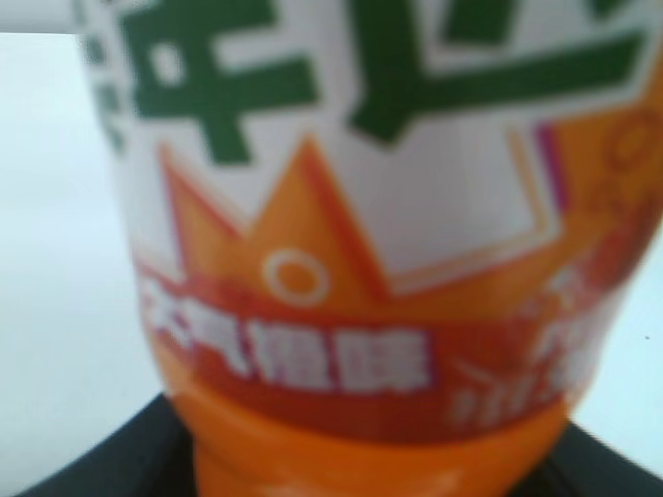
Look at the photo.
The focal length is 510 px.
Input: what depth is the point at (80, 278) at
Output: Depth: 20.4 centimetres.
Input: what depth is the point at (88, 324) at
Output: Depth: 18.5 centimetres.
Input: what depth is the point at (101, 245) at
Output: Depth: 22.2 centimetres.
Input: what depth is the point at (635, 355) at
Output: Depth: 18.6 centimetres.
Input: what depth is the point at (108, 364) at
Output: Depth: 17.1 centimetres.
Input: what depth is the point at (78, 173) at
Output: Depth: 27.0 centimetres.
